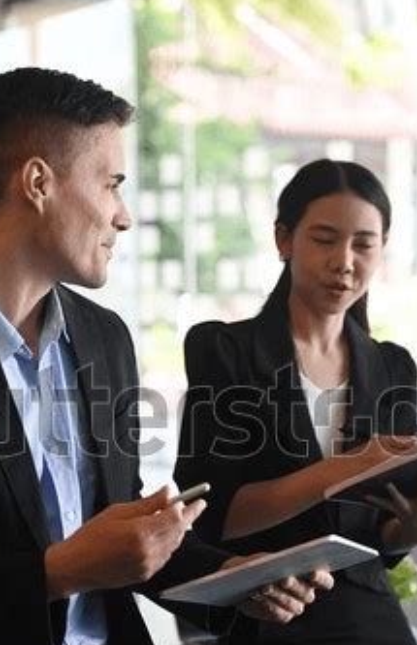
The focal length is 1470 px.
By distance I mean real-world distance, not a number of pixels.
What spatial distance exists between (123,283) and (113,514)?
4.64 metres

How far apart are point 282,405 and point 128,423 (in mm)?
443

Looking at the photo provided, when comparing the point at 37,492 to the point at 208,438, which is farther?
the point at 208,438

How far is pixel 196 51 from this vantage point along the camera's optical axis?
6681 millimetres

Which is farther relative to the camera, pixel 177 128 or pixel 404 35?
pixel 177 128

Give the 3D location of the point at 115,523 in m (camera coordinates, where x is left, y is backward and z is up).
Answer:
(0.10, -1.65, -0.23)

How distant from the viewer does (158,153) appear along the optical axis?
22.3 feet

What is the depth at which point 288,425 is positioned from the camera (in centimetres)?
243

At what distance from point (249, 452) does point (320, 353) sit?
256 millimetres

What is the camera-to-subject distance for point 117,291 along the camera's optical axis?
6.25 metres

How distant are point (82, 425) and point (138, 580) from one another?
1.15 ft

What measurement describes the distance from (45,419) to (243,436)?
1.82 ft

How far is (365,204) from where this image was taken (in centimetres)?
253

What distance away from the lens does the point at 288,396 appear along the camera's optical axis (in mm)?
2445

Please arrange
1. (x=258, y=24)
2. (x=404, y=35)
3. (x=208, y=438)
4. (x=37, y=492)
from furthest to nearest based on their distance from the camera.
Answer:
(x=258, y=24) > (x=404, y=35) > (x=208, y=438) > (x=37, y=492)

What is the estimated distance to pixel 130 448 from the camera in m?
2.06

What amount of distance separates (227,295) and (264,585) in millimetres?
4866

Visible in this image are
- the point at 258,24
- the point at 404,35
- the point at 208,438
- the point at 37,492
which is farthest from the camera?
the point at 258,24

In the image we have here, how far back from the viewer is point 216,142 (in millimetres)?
6768

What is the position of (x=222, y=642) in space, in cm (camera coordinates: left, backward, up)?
(-2, -223, -49)

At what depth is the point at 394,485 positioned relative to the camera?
220 cm

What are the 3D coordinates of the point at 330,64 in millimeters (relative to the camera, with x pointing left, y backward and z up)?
(-501, -6167, 1057)

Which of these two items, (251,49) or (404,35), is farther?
(251,49)
